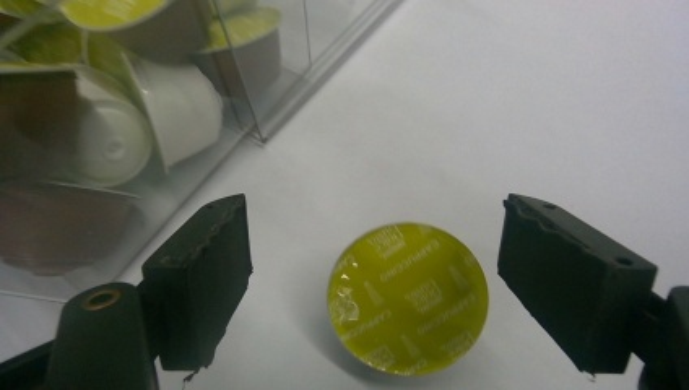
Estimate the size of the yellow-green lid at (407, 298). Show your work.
Physical size ≈ 5.3 cm
Edges: (336, 263), (478, 334)
Size in the image = sqrt((478 - 336)^2 + (334 - 263)^2) = 159 px
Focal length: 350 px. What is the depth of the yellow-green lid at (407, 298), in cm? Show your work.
Distance from the camera = focal length * physical size / size in the image = 350 * 5.3 / 159 = 11.7 cm
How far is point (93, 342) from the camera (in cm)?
5.2
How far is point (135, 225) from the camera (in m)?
0.164
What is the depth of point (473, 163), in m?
0.183
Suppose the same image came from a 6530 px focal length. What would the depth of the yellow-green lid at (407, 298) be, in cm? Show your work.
Distance from the camera = focal length * physical size / size in the image = 6530 * 5.3 / 159 = 217.7 cm
